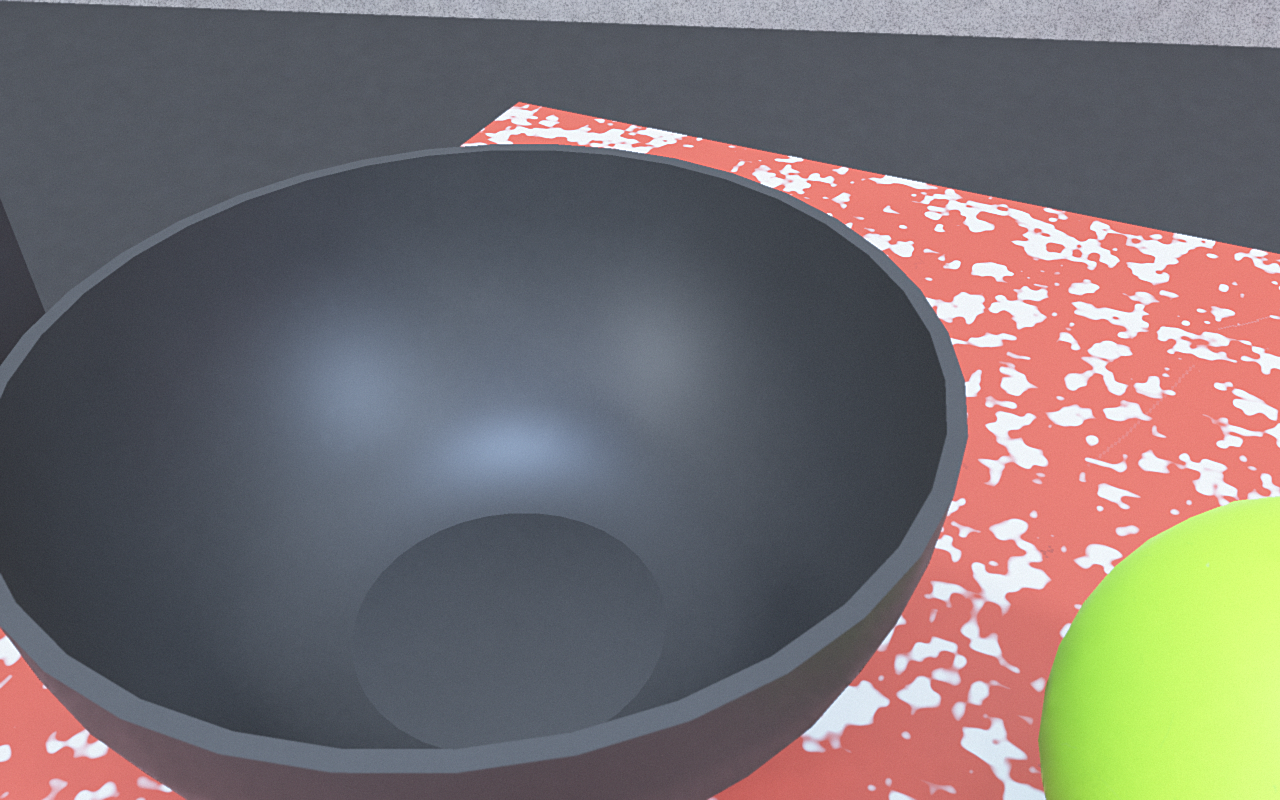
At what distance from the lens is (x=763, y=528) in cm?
22.6

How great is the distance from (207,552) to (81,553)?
29mm

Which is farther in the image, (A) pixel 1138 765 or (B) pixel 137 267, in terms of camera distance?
(B) pixel 137 267

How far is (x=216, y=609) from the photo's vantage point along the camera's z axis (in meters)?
0.209

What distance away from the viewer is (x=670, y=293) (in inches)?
9.69

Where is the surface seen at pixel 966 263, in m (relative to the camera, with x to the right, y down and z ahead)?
(0.093, -0.039, 0.329)

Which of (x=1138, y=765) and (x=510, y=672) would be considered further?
(x=510, y=672)

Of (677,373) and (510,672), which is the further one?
(677,373)

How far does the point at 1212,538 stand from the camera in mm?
154

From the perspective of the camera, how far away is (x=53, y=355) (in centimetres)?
19.2

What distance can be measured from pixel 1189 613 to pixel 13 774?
0.624 feet

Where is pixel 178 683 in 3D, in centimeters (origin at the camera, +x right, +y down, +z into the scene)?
(-7.5, 4.6, 18.8)

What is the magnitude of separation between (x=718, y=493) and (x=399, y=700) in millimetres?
74

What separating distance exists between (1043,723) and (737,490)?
0.271ft

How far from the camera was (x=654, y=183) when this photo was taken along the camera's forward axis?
238 mm

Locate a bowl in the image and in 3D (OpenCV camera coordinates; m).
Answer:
(474,480), at (-0.036, 0.017, 0.250)

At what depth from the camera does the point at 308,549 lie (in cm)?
23.1

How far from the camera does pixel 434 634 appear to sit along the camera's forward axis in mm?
220
